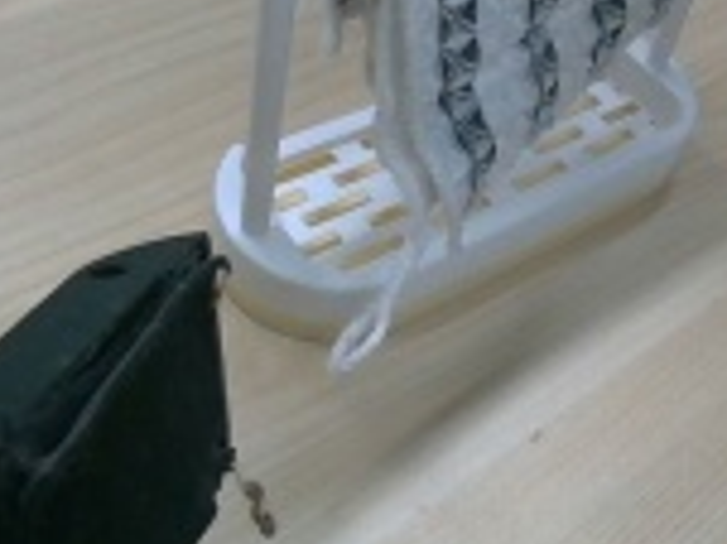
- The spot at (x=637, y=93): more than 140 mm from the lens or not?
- Yes
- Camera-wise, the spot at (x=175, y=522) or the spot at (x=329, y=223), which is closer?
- It's the spot at (x=175, y=522).
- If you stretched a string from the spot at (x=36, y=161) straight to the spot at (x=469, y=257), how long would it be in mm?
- That's roughly 128 mm.
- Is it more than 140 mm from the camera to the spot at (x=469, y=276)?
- Yes
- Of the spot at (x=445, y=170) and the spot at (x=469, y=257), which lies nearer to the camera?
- Closer: the spot at (x=445, y=170)
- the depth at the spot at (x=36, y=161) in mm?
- It's 318 mm away.
